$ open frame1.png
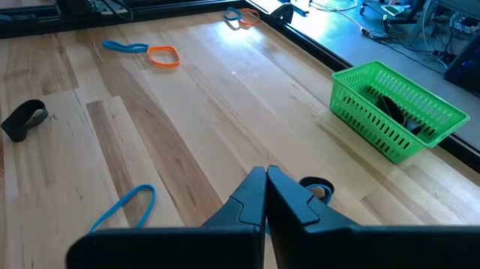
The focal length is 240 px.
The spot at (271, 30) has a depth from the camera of 54.9 cm.
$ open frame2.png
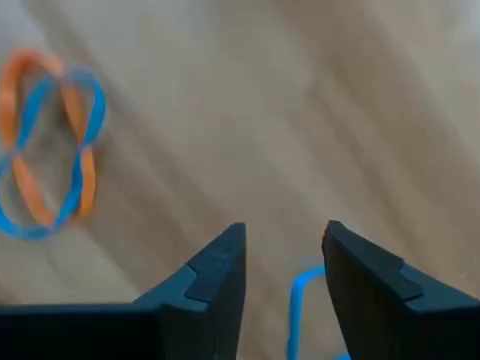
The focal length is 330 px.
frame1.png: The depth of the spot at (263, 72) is 42.6 cm.
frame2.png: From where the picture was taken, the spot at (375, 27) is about 14.7 cm away.
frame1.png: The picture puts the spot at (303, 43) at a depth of 50.4 cm.
